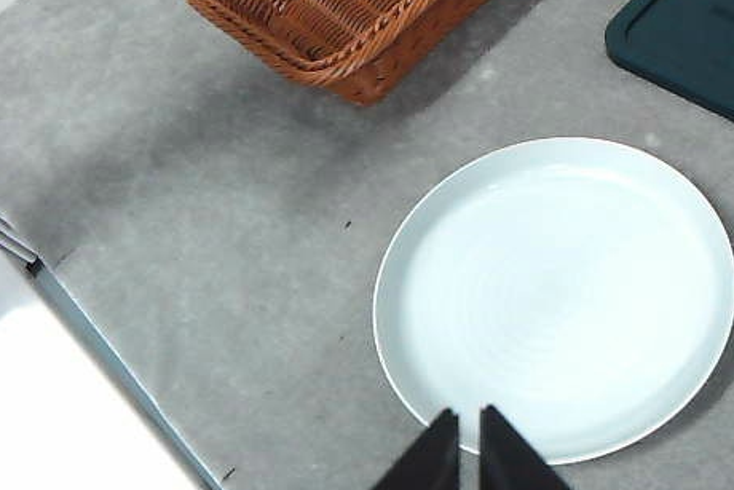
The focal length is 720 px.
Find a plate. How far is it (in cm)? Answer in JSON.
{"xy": [557, 283], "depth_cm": 38.2}
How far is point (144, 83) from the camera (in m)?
0.576
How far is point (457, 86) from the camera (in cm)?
48.0
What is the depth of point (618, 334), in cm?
35.8
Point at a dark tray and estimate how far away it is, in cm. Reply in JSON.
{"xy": [710, 32], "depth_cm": 43.6}
